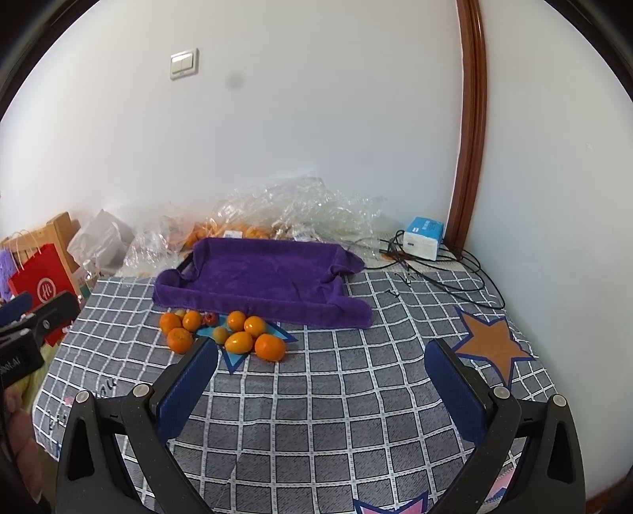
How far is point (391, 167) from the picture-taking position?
0.61 metres

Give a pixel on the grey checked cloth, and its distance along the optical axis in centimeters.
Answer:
[336,395], 27.2 centimeters

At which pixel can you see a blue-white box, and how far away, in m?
(423,237), 0.537 m

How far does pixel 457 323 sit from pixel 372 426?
24.0cm

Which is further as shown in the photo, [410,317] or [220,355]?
[410,317]

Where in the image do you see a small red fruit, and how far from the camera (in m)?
(210, 318), 0.359 m

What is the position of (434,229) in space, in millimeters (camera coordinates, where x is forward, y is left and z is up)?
(575, -292, 103)

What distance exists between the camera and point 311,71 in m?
0.46

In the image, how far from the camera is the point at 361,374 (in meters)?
0.30

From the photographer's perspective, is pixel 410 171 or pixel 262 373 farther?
pixel 410 171

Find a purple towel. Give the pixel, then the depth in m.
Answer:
(269, 277), 0.474 m

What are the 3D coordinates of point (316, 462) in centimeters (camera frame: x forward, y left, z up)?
(20.0, 0.5, -20.5)

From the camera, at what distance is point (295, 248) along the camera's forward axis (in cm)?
53.3

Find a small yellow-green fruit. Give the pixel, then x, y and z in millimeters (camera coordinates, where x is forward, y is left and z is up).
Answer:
(220, 334), at (328, 147, -96)

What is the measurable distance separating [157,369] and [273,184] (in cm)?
51.5

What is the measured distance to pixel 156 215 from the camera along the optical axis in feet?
2.10

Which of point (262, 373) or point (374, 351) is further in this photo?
point (374, 351)

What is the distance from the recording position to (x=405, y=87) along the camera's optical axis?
0.49 metres

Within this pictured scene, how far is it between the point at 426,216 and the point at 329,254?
1.189ft

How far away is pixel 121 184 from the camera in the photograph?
0.57 meters

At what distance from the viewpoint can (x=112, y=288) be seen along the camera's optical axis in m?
0.40
